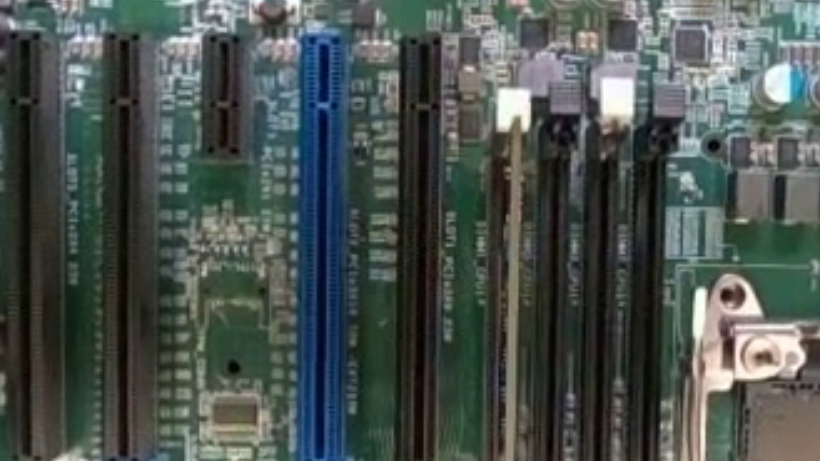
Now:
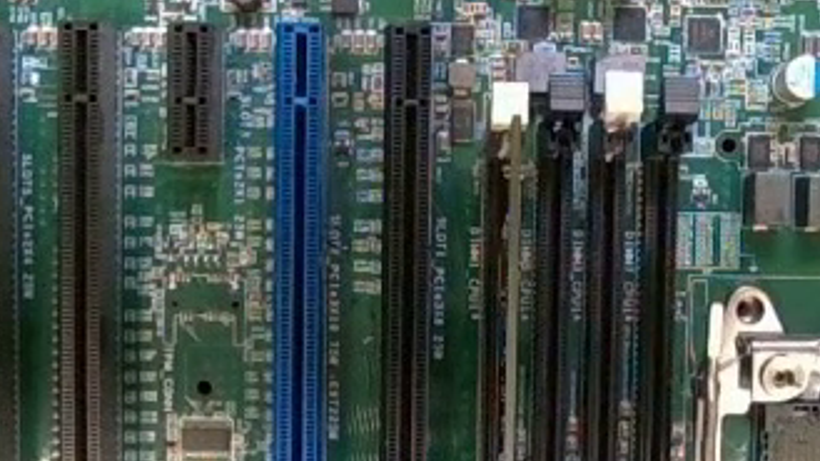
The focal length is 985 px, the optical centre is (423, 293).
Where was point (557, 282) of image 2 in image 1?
[555, 271]
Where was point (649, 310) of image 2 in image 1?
[640, 296]
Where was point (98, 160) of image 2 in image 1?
[138, 159]
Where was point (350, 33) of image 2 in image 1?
[367, 43]
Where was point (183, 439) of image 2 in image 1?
[214, 414]
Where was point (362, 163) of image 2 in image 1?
[379, 161]
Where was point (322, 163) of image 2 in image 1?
[343, 162]
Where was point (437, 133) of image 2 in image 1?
[447, 134]
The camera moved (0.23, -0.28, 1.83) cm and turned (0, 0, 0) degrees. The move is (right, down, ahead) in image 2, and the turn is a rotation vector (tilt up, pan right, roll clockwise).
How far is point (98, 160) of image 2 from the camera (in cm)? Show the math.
In image 1: (138, 159)
Lens distortion: small
With the camera's turn undone = (138, 159) rotated by (0, 0, 0) degrees = (138, 159)
Shift in x = 138 − 98 = 40 px
Pixels from centre = 138 − 423 = -285 px
Depth = (focal length × move right − pixels from centre × move ahead) / shift = (985 × 0.23 − (-285) × 1.83) / 40 = (226.55 − (-521.55)) / 40 = 748.1 / 40 = 18.7 cm
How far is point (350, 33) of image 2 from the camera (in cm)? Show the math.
In image 1: (367, 43)
Lens distortion: small
With the camera's turn undone = (367, 43) rotated by (0, 0, 0) degrees = (367, 43)
Shift in x = 367 − 350 = 17 px
Pixels from centre = 367 − 423 = -56 px
Depth = (focal length × move right − pixels from centre × move ahead) / shift = (985 × 0.23 − (-56) × 1.83) / 17 = (226.55 − (-102.48)) / 17 = 329.03 / 17 = 19.4 cm
